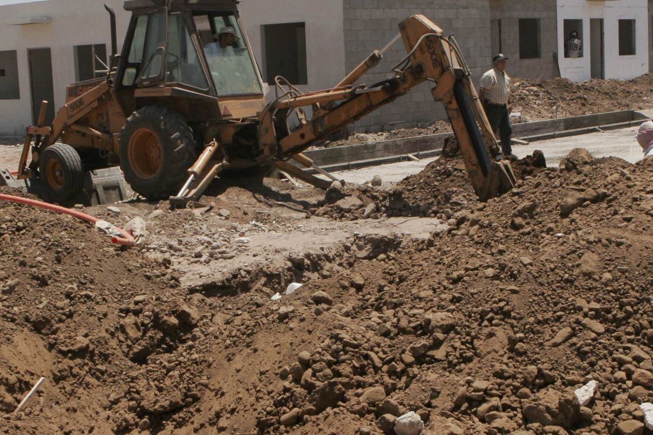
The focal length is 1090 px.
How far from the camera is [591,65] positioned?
35.0 meters

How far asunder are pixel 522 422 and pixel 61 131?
1000 centimetres

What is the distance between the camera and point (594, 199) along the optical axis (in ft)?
23.7

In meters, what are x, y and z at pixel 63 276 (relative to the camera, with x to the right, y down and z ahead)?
(-1.95, 0.44, 8.08)

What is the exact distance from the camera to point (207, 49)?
1258 centimetres

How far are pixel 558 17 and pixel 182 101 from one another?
22.2m

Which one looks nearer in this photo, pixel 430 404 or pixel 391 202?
pixel 430 404

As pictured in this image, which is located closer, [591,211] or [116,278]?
[591,211]

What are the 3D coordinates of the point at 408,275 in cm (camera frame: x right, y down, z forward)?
(53, 37, 693)

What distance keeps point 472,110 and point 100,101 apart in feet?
17.3

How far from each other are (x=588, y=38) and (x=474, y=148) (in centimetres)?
2554

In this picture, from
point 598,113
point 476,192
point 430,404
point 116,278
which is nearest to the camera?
point 430,404

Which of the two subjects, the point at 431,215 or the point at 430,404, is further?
the point at 431,215

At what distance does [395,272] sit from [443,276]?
0.62 meters

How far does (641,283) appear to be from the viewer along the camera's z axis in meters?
6.05

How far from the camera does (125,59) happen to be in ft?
42.6

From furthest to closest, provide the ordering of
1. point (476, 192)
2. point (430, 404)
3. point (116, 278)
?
point (476, 192) > point (116, 278) > point (430, 404)

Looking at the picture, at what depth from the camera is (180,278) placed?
28.8 ft

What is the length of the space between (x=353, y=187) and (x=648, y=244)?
649 cm

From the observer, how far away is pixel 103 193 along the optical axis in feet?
42.2

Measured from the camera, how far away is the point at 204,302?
8344mm

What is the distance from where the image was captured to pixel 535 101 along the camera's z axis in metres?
28.3

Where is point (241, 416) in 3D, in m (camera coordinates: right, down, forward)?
(-0.46, 1.08, 5.91)
